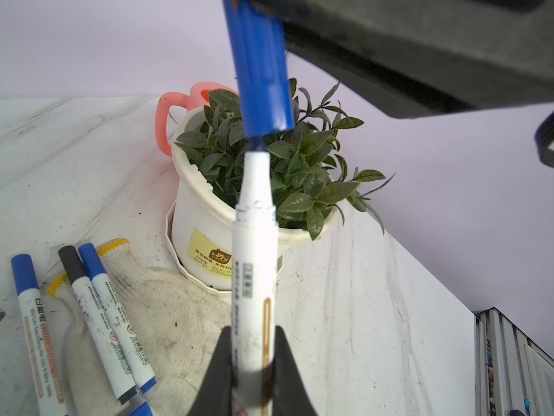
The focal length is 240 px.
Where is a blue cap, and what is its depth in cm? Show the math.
Location: (21, 261)
Edge pixels: (19, 254), (27, 289)
Span in the image = sqrt((27 - 19)^2 + (289 - 254)^2) = 36 px
Actual span ≈ 3.2 cm
Distance from the camera = focal length * actual span / span in the image = 240 * 3.2 / 36 = 21.3 cm
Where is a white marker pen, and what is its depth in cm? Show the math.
Location: (109, 351)
Edge pixels: (68, 246), (128, 399)
Span in the image = sqrt((128 - 68)^2 + (399 - 246)^2) = 164 px
Actual span ≈ 13.6 cm
Distance from the camera = focal length * actual span / span in the image = 240 * 13.6 / 164 = 19.9 cm
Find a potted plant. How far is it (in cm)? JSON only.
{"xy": [307, 194], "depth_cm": 16.8}
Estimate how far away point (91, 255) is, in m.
0.229
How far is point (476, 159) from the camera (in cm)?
43.3
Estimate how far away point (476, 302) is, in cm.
51.2
